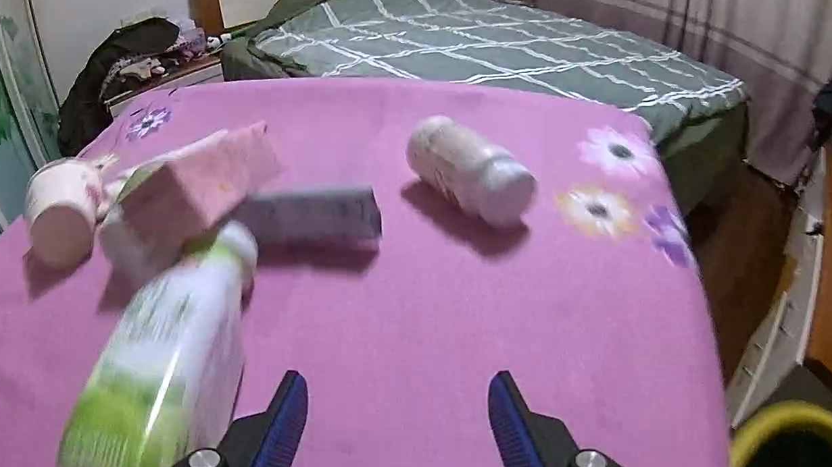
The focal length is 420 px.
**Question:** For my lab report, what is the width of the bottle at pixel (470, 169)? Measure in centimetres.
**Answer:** Approximately 4.3 cm.

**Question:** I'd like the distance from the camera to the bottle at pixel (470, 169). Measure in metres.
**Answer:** Close to 0.235 m.

